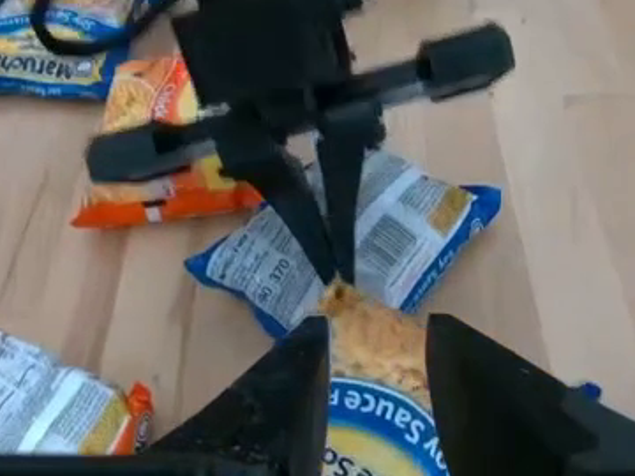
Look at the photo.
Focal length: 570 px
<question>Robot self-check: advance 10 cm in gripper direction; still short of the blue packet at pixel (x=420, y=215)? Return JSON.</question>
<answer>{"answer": true}</answer>
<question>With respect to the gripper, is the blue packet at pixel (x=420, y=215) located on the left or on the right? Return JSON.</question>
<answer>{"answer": "right"}</answer>
